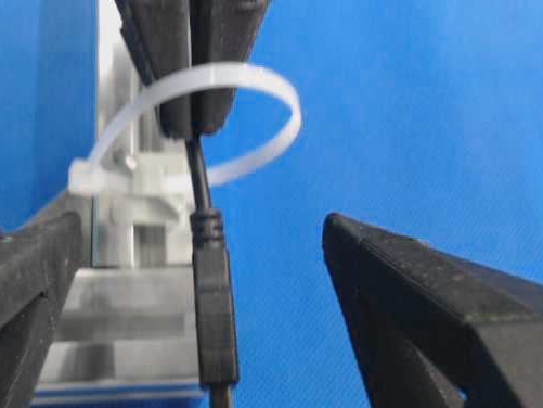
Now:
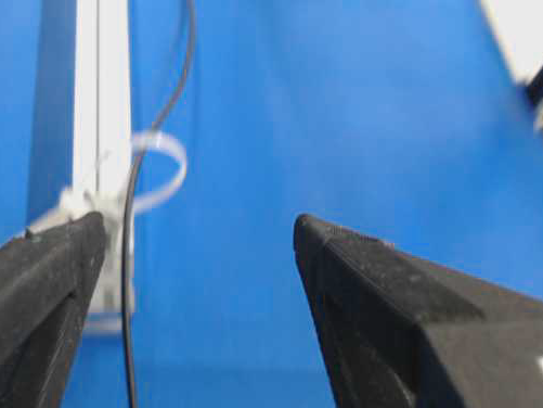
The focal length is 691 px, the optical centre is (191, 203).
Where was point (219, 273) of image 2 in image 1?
hidden
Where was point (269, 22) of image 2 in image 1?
out of view
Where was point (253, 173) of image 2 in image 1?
[405, 83]
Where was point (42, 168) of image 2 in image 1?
[57, 97]
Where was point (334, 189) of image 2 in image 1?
out of view
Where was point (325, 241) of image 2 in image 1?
on the gripper
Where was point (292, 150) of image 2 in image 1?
[469, 38]
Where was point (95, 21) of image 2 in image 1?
out of view
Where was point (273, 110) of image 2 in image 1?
out of view
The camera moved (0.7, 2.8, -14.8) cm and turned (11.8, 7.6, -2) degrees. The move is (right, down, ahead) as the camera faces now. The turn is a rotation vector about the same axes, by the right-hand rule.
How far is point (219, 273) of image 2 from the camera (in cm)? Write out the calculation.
Same point in image 1: hidden, so can't triangulate
Depth by eye ≈ 34.9 cm
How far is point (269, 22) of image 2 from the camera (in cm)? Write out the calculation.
Same point in image 1: out of view, so can't triangulate
Depth by eye ≈ 47.3 cm
